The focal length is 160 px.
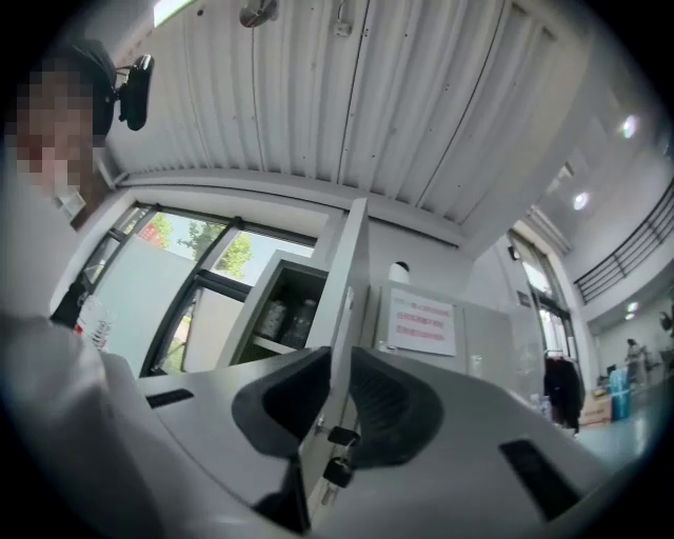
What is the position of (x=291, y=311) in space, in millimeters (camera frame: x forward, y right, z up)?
(497, -156, -135)

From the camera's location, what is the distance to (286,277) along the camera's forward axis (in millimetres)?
472

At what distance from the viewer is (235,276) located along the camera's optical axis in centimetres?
122.2

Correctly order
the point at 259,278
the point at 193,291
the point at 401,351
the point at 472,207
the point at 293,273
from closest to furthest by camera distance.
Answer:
the point at 401,351
the point at 259,278
the point at 293,273
the point at 193,291
the point at 472,207

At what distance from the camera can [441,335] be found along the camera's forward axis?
36.7cm

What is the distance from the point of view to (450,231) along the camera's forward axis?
1227 millimetres

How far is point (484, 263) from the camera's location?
4.244ft

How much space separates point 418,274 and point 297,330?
3.225 ft

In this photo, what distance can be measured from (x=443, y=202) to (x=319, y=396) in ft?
5.19

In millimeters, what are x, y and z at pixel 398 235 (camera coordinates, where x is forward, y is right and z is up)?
(1283, 501, 290)

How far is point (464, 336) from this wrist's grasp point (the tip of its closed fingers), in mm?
480

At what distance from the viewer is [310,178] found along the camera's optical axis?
50.78 inches

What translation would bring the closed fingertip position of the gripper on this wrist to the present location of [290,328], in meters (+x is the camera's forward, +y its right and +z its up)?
(0.356, -0.145, -0.131)

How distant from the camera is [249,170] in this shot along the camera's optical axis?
1292 mm

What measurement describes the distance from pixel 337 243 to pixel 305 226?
1.513ft

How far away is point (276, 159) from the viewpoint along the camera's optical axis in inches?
47.42

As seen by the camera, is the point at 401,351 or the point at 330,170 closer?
the point at 401,351

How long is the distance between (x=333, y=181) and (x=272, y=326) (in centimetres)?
129.0

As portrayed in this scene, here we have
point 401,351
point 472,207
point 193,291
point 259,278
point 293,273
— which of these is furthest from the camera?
point 472,207

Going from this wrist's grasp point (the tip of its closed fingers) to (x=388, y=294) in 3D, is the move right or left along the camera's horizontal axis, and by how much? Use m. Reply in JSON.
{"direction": "right", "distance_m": 0.137}

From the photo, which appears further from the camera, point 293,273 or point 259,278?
point 293,273

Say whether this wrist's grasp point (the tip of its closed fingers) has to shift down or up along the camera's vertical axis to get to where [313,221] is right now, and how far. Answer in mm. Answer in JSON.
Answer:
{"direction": "up", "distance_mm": 462}

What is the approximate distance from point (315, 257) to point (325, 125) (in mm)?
972

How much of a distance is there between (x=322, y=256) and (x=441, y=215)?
3.832ft

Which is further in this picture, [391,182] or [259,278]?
[391,182]

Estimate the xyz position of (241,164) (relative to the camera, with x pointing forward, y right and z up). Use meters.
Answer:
(1.252, -0.958, 1.031)

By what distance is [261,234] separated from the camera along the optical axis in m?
1.47
